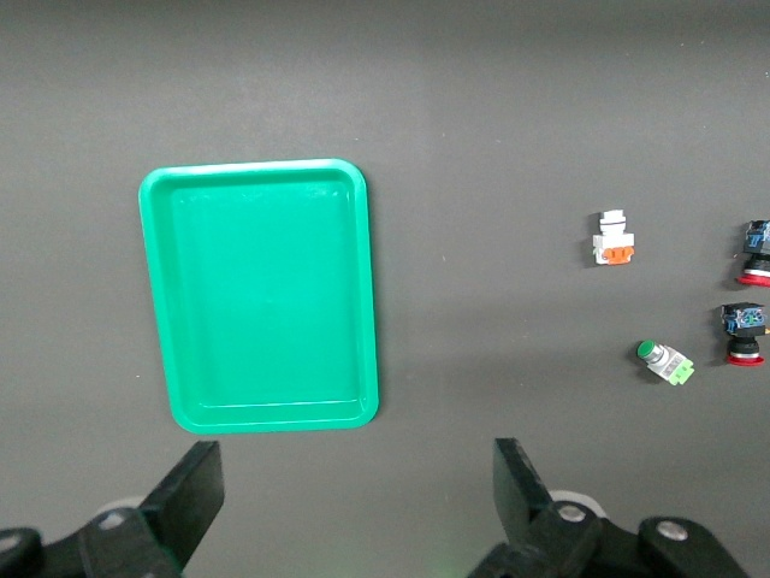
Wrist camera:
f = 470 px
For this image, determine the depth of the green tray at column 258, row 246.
22.5in
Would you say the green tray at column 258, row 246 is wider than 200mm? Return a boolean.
true
